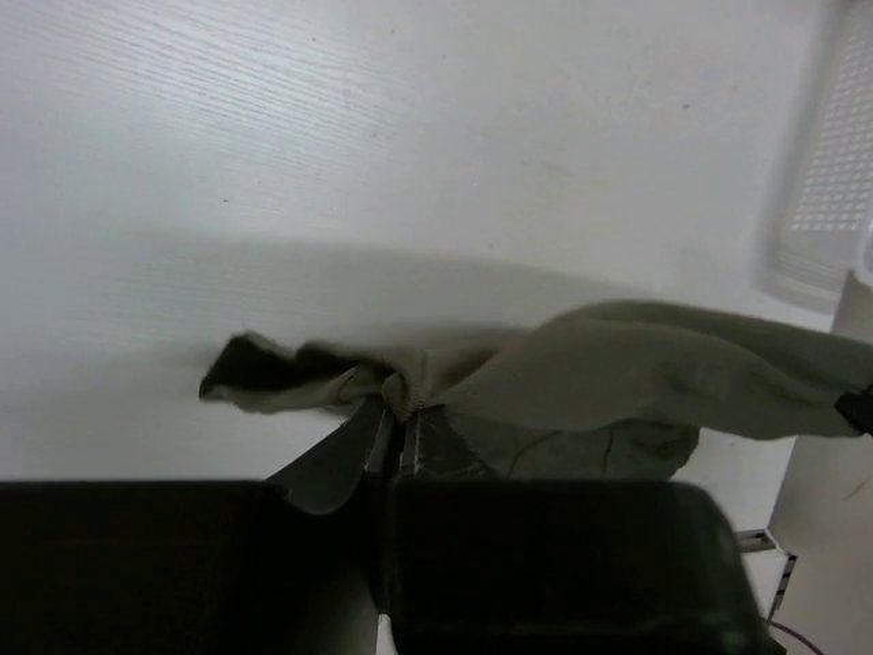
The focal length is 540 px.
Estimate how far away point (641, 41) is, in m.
0.485
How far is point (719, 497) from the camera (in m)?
0.706
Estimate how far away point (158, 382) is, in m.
0.366
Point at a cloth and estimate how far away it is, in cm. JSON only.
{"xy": [604, 392], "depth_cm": 35.0}
